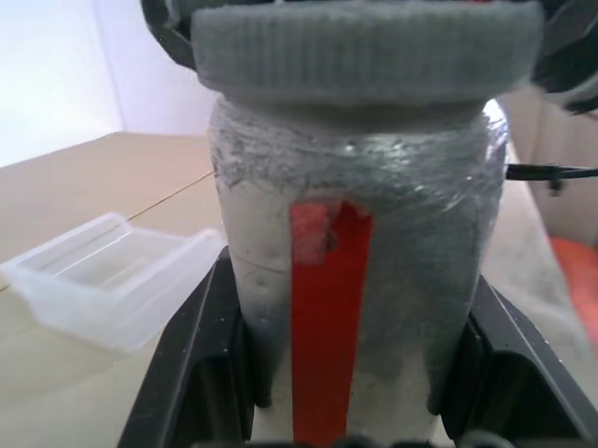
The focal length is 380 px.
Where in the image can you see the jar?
(346, 282)

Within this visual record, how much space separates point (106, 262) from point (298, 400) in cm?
25.7

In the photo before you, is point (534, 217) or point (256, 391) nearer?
point (256, 391)

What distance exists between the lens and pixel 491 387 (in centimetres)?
6.1

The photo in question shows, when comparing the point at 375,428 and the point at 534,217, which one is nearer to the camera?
the point at 375,428

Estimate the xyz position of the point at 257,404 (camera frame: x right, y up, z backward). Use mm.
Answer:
(-8, -34, -71)

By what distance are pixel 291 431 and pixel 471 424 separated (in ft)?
0.10

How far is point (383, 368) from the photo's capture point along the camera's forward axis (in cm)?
6.0

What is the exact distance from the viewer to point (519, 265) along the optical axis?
0.874 ft

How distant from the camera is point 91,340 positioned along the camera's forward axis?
212 mm

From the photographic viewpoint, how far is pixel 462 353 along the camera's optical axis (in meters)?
0.06

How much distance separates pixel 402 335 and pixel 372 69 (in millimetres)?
39

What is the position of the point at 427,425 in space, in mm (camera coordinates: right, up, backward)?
(25, -39, -71)

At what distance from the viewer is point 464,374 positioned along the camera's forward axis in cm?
6.4

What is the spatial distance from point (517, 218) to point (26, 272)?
37.6 centimetres

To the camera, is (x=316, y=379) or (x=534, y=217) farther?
(x=534, y=217)

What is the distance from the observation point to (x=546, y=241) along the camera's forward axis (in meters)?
0.29

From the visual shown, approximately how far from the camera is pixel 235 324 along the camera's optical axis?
63 millimetres
